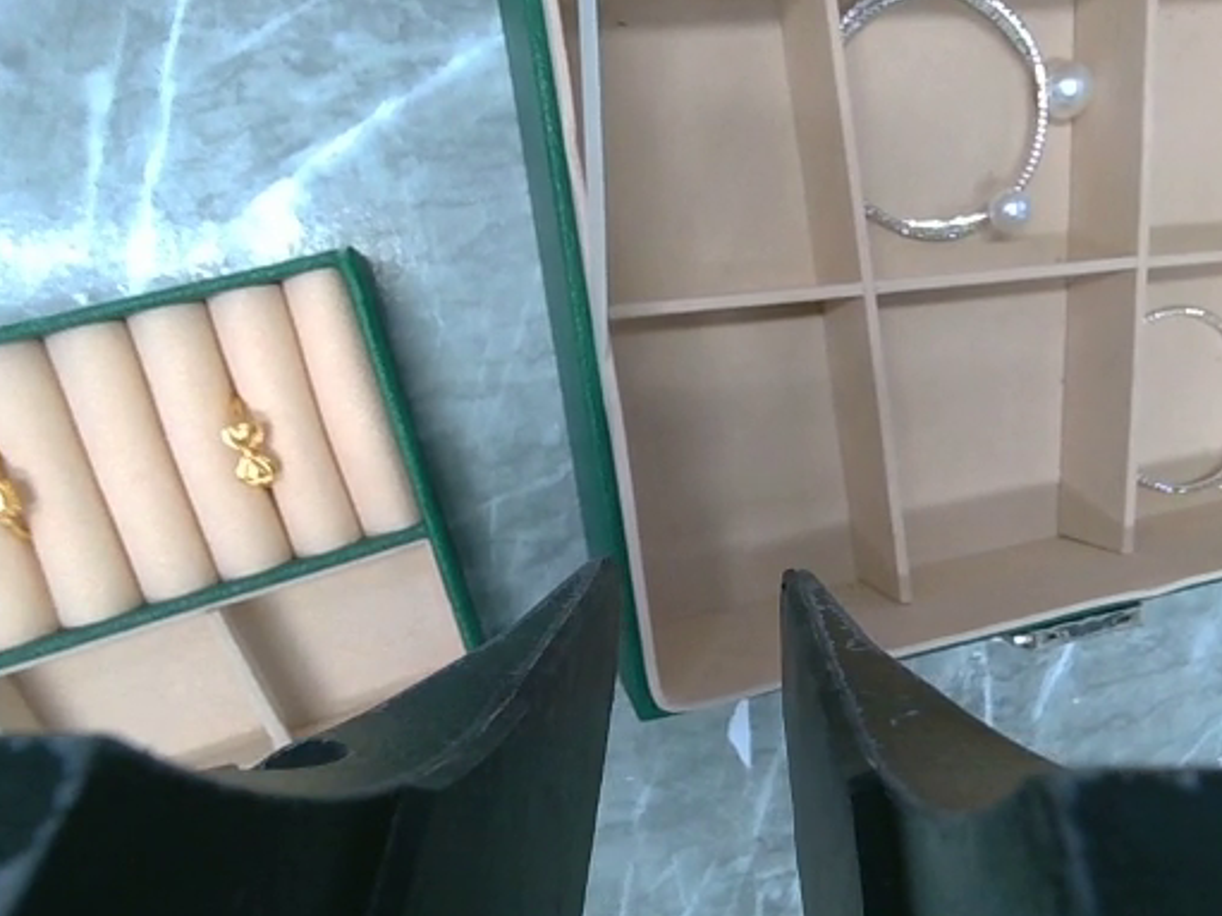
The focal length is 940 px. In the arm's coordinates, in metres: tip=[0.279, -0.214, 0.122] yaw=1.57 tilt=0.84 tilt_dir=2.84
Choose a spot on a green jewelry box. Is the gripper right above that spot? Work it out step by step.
Green jewelry box: pixel (225, 670)
Where the gripper would land: (636, 539)
Gap right in the image ≈ -0.092 m
Gap up in the image ≈ -0.039 m
Image right, in the arm's axes = (cos(yaw), sin(yaw)) = (cos(1.57), sin(1.57)) = (0.001, 1.000)
Image up, in the arm's axes = (-sin(yaw), cos(yaw)) = (-1.000, 0.001)
Move = gap right × image right + gap up × image up = -0.092 × (0.001, 1.000) + (-0.039) × (-1.000, 0.001) = (0.039, -0.092) m
Goal = tip + move = (0.279, -0.214) + (0.039, -0.092) = (0.318, -0.306) m
Length of the move = √(0.039² + (-0.092)²) = 0.100 m
Lined up (within 0.02 m)? 0.100 ≥ 0.02, so no
